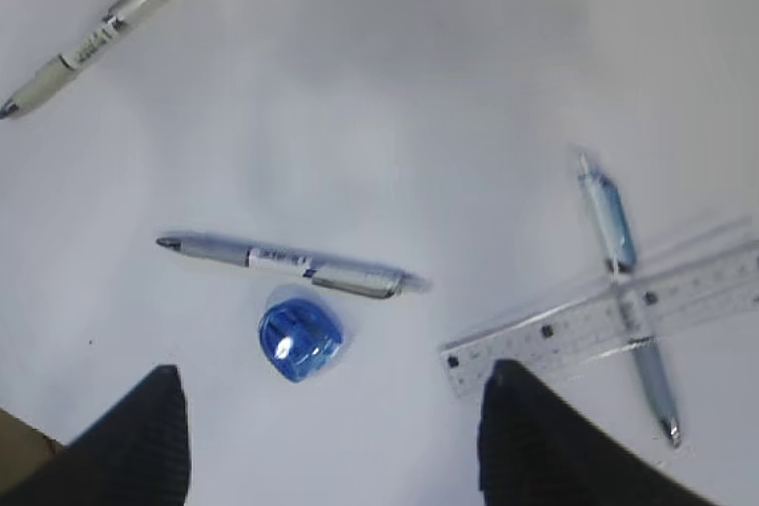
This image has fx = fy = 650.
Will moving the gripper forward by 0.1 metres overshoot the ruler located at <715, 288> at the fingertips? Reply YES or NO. NO.
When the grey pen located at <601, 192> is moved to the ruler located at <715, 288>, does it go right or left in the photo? right
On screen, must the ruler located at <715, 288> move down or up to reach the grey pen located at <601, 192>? up
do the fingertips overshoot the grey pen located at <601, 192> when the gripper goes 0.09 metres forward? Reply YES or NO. NO.
